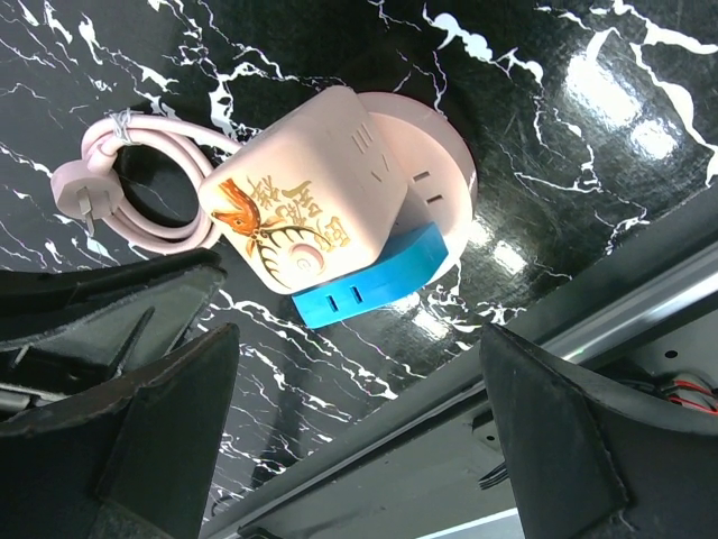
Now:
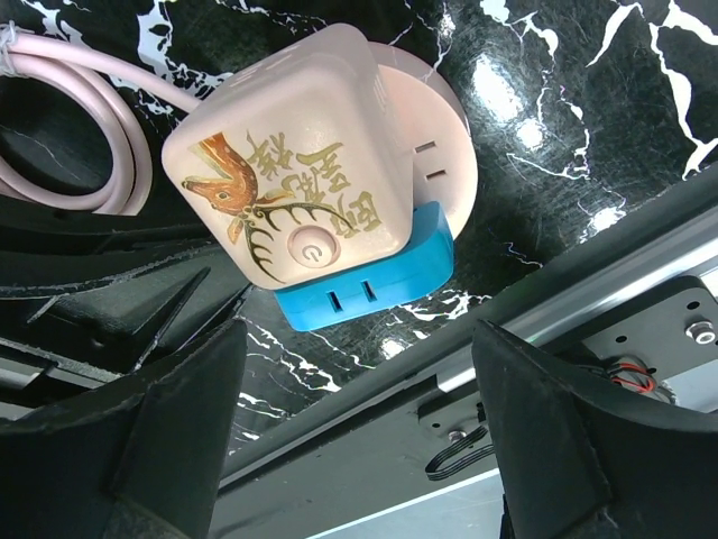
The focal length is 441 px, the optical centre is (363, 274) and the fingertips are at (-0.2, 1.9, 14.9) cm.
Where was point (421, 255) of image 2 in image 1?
[395, 265]
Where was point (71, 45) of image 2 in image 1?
[167, 119]
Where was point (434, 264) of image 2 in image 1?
[409, 271]
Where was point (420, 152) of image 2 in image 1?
[417, 180]
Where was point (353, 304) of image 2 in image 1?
[346, 306]
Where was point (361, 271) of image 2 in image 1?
[348, 278]
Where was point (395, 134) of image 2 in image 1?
[382, 168]
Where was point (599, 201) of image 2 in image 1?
[618, 212]
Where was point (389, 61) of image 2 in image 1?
[384, 107]
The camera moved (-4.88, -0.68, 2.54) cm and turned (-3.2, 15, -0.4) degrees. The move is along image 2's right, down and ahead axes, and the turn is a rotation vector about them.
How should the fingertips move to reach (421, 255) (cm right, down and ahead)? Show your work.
Match in image 1: (395, 265)
Lens distortion: small
With the camera's turn undone = (395, 265) rotated by (3.2, -15, 0.4) degrees = (279, 240)
Shift in x = 279 - 421 = -142 px
Pixels from centre = 279 - 363 = -84 px
Depth = (focal length * move right - pixels from centre * move ahead) / shift = (441 * (-4.88) - (-84) * 2.54) / (-142) = (-2152.08 - (-213.36)) / (-142) = -1938.72 / (-142) = 13.7 cm
Right of the camera = (x - centre x) * depth / focal length = (421 - 363) * 13.7 / 441 = 1.8 cm
Down from the camera = (y - centre y) * depth / focal length = (255 - 274) * 13.7 / 441 = -0.6 cm
Offset = (right, down, depth) - fingertips = (1.8, -0.6, 13.7) - (-0.2, 1.9, 14.9) = (2.0, -2.5, -1.2) cm
Between the fingers? no
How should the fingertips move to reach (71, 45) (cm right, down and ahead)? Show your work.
Match in image 1: (167, 119)
Lens distortion: small
With the camera's turn undone = (167, 119) rotated by (3.2, -15, 0.4) degrees = (0, 58)
Shift in x = 0 - 71 = -71 px
Pixels from centre = 0 - 363 = -363 px
Depth = (focal length * move right - pixels from centre * move ahead) / shift = (441 * (-4.88) - (-363) * 2.54) / (-71) = (-2152.08 - (-922.02)) / (-71) = -1230.06 / (-71) = 17.3 cm
Right of the camera ≈ -11.6 cm
Down from the camera ≈ -9.1 cm
Offset = (right, down, depth) - fingertips = (-11.6, -9.1, 17.3) - (-0.2, 1.9, 14.9) = (-11.4, -11.0, 2.4) cm
Between the fingers? no
